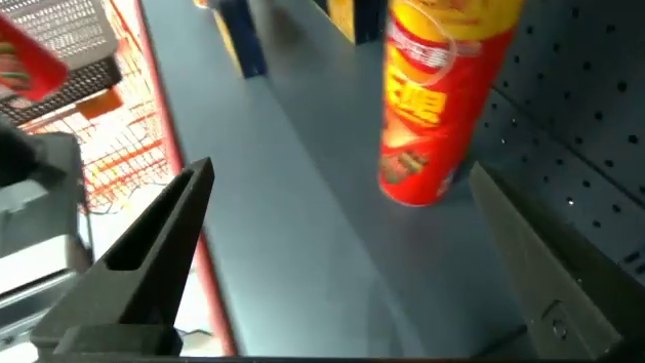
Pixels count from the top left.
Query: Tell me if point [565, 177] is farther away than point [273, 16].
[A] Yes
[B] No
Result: B
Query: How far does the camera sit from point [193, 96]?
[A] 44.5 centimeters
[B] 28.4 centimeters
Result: A
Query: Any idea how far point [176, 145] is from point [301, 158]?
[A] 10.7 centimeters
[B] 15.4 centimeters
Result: B
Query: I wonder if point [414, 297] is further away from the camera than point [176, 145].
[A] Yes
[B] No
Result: B
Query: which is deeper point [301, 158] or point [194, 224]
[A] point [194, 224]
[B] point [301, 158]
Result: B
